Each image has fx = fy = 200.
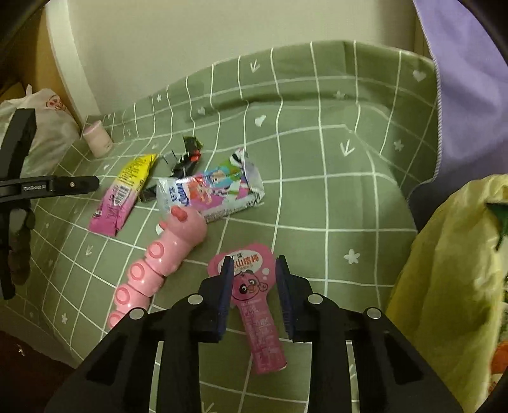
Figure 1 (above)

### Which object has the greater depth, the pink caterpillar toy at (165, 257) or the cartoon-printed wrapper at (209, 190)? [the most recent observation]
the cartoon-printed wrapper

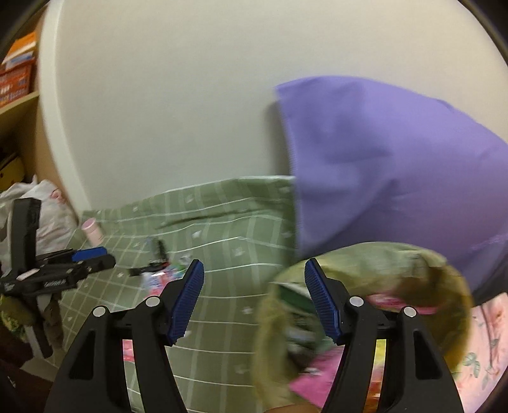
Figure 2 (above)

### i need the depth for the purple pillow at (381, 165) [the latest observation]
0.215 metres

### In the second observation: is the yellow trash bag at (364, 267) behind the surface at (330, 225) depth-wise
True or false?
false

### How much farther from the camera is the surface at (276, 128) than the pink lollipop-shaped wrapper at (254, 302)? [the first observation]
0.074 metres

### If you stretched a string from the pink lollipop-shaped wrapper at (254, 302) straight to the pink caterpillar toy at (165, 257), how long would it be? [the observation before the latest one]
0.078 metres

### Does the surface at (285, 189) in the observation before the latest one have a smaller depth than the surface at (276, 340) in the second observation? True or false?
false

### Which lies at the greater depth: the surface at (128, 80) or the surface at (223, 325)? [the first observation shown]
the surface at (128, 80)

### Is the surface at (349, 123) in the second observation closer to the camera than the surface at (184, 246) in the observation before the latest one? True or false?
false

